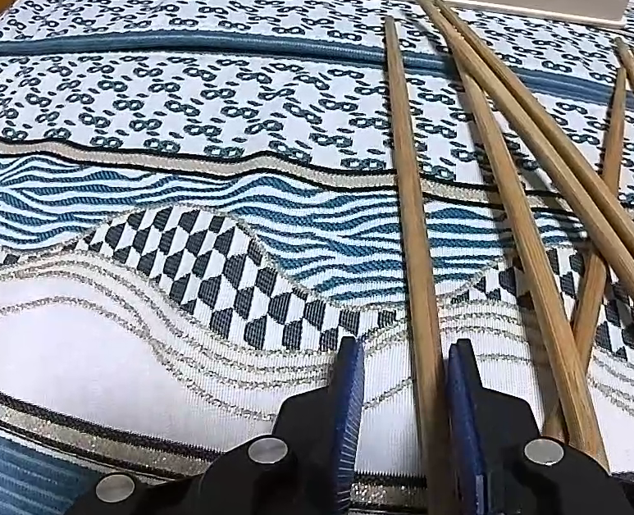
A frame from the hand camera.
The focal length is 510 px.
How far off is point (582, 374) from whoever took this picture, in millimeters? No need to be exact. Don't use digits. One hundred eighteen millimetres.
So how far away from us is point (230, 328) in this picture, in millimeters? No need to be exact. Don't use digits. One hundred thirty-eight millimetres.
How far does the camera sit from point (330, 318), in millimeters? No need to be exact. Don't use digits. One hundred thirty-nine millimetres.
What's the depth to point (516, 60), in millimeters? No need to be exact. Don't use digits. Two hundred four millimetres.
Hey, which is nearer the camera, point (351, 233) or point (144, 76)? Point (351, 233).
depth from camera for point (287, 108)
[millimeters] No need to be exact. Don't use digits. One hundred eighty-six millimetres.
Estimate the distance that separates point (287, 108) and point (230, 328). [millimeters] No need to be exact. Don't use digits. Ninety millimetres.
